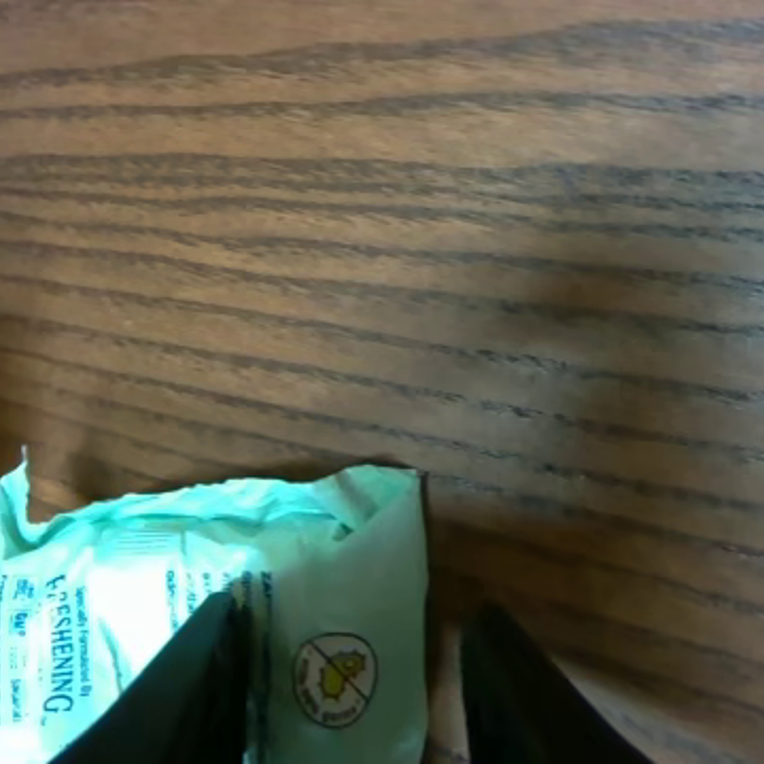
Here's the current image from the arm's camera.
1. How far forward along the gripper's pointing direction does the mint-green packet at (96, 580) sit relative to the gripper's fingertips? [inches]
0.4 inches along the approach axis.
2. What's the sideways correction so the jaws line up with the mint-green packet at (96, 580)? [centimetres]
My estimate is 4.3 centimetres to the left.
